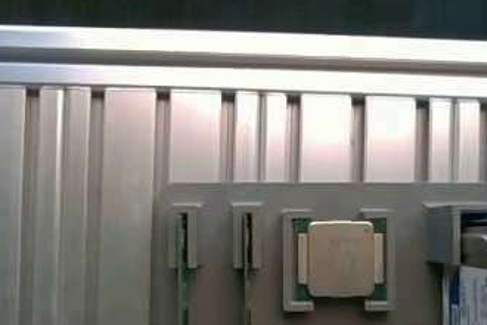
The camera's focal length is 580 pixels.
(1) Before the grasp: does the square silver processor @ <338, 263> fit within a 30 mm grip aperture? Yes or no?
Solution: no
